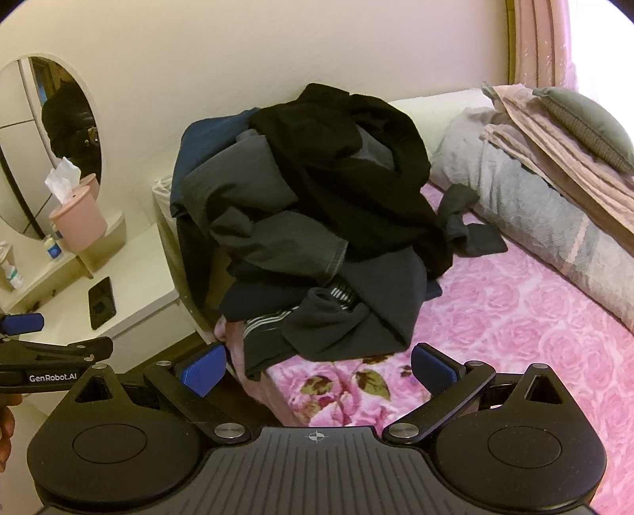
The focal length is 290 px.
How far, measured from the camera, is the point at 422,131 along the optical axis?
3.063ft

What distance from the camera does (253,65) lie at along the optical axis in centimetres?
70.7

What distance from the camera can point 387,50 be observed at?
0.891 meters

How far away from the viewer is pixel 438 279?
714mm

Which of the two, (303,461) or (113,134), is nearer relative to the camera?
(303,461)

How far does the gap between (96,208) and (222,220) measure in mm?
391

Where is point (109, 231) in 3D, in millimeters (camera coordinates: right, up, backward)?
(-546, 116, -656)

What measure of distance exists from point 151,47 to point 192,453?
0.882 metres

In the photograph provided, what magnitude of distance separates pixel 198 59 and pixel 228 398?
1.195 metres

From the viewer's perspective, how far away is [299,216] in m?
0.582

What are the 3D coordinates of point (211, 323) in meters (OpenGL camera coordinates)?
(-0.338, -0.162, -0.939)

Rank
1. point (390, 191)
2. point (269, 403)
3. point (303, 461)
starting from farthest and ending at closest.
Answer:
point (269, 403)
point (390, 191)
point (303, 461)

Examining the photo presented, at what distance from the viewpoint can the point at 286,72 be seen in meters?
0.775

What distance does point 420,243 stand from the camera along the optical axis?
60.4 centimetres

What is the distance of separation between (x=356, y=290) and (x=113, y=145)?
29.00 inches

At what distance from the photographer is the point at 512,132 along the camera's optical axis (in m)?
0.736

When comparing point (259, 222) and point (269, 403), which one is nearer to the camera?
point (259, 222)

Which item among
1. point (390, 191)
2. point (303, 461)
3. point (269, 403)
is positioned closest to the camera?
point (303, 461)

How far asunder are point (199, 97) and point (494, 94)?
937mm

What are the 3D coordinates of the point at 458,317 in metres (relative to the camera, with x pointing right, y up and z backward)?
(0.340, -0.101, -0.631)

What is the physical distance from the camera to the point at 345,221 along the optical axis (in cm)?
57.1

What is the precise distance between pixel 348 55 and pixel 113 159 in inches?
33.26

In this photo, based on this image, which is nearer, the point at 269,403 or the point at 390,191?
the point at 390,191
